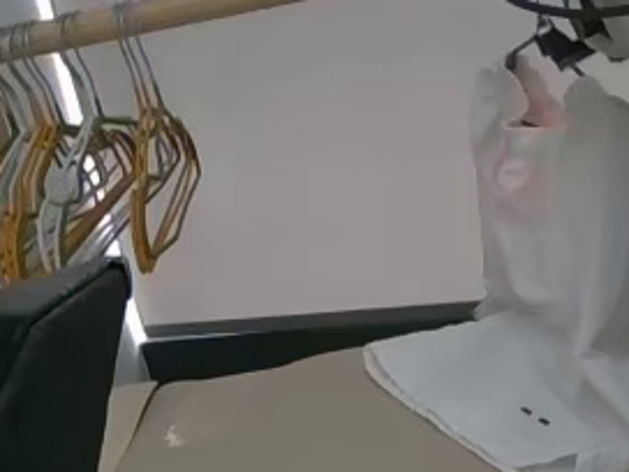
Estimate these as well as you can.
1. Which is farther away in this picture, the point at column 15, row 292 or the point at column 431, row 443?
The point at column 431, row 443.
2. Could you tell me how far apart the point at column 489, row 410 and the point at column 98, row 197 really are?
About 374 millimeters.
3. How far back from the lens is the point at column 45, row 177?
About 757 millimeters.
